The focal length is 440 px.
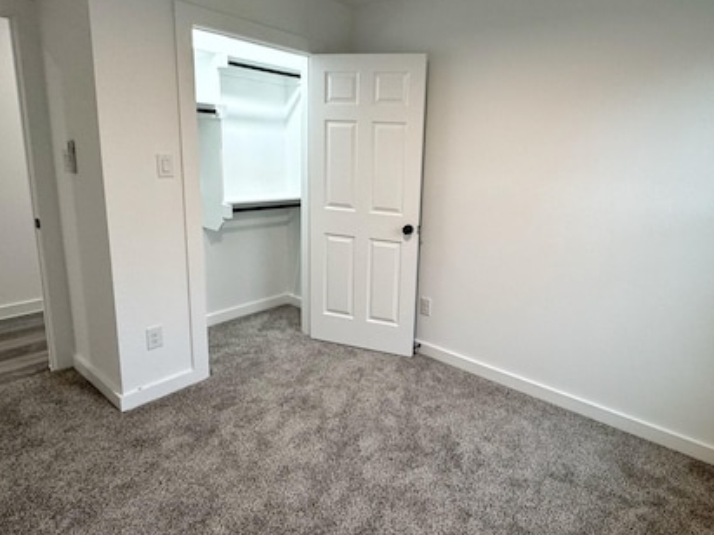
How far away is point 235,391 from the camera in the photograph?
2734 mm

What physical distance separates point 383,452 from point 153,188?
1.74 metres

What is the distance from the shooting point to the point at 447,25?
99.9 inches

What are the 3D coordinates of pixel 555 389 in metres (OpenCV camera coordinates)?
(1.16, 0.71, 2.45)

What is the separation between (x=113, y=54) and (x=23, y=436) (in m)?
1.81

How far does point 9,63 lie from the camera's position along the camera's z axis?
144 inches

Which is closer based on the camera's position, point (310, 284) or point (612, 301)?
point (612, 301)

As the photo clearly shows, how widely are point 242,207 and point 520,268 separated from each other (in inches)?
84.5

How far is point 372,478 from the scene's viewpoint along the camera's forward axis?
1999mm

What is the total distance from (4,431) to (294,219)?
2283 mm

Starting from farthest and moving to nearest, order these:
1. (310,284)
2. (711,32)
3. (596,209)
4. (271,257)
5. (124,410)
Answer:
(271,257), (310,284), (124,410), (596,209), (711,32)

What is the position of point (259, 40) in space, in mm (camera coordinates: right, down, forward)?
(-539, -1335, 2650)

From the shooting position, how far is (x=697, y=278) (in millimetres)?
1825

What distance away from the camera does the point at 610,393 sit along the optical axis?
2.23m

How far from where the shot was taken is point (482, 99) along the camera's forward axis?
247 cm

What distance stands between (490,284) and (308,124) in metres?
1.65

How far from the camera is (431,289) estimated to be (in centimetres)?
301

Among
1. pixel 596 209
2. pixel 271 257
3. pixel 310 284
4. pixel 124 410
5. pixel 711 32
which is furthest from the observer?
pixel 271 257

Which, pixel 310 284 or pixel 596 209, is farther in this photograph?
pixel 310 284

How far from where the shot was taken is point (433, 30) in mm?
2613

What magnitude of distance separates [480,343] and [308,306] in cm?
132

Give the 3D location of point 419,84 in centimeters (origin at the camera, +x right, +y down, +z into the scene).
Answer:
(41, -114, 265)

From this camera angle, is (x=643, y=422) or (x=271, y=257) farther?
(x=271, y=257)
